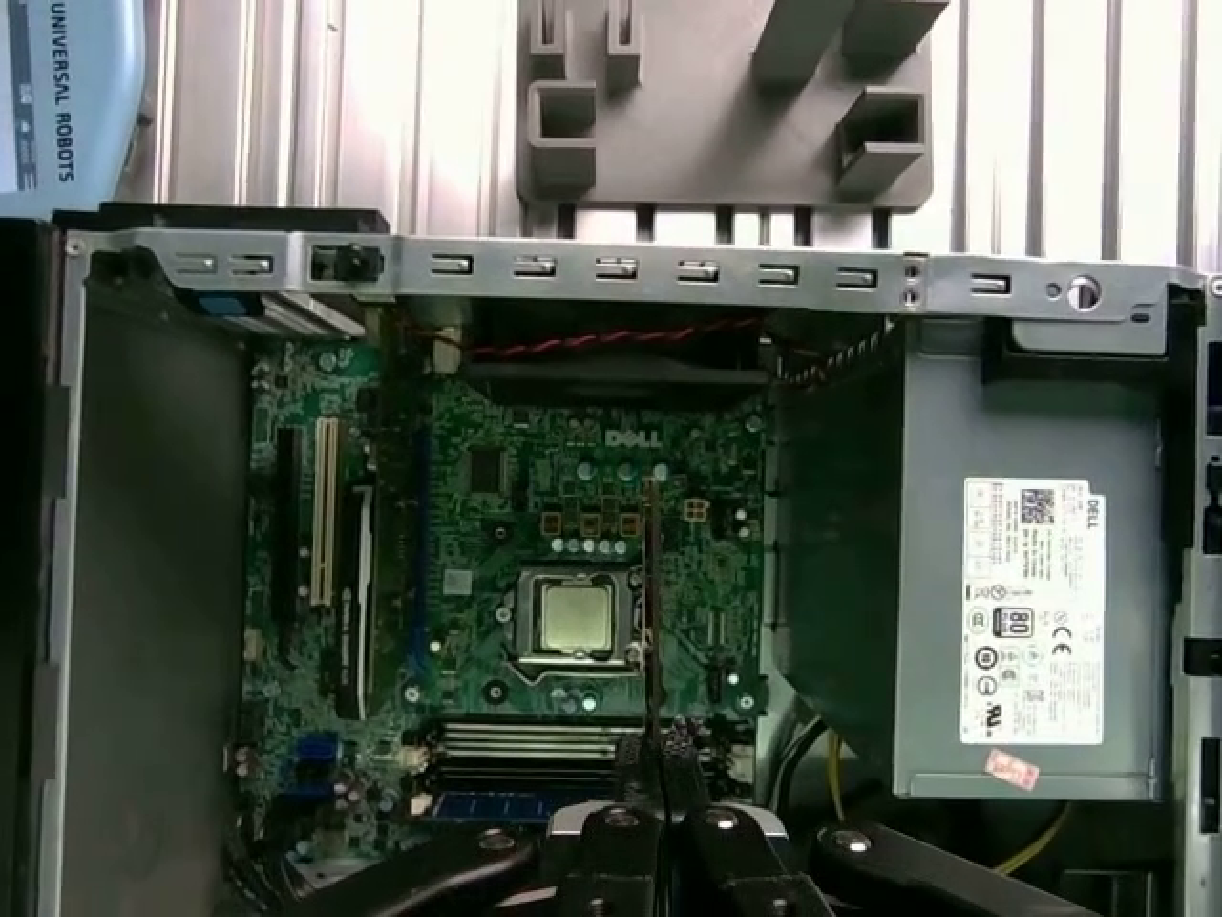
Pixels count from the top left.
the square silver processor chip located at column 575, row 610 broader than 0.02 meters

yes

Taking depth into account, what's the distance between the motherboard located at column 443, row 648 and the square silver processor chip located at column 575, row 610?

0.065 meters

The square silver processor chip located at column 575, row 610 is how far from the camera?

0.353 meters

